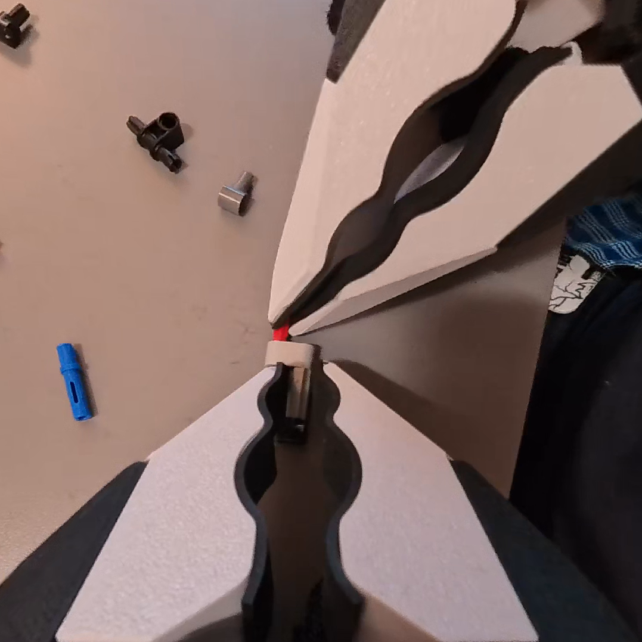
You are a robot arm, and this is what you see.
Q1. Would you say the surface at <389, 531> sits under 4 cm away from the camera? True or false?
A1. False

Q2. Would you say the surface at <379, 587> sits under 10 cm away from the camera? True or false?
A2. True

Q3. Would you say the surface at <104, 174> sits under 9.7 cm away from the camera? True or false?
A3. False

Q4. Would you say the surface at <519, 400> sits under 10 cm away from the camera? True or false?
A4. False

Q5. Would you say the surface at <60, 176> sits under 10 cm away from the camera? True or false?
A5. False

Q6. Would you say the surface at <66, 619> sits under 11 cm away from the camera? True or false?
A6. True

